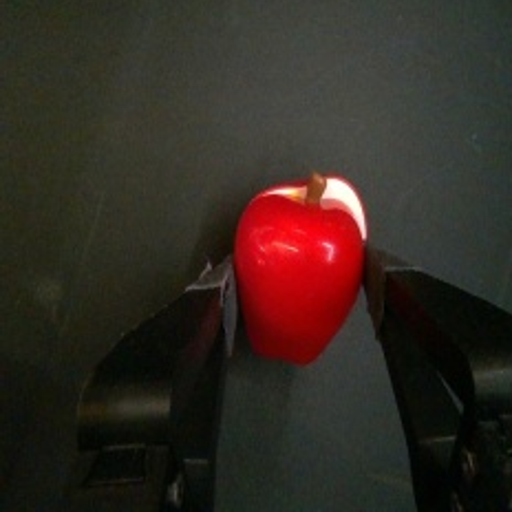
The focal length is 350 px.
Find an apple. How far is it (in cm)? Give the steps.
Location: (299, 254)
Edges: (235, 262), (361, 272)
Size in pixels = √((361 - 235)² + (272 - 262)²) = 126 px
Physical size ≈ 4.7 cm
Depth = focal length × physical size / size in pixels = 350 × 4.7 / 126 = 13.1 cm
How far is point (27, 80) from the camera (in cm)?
16.0
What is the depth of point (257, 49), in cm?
18.8
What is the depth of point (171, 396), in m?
0.072
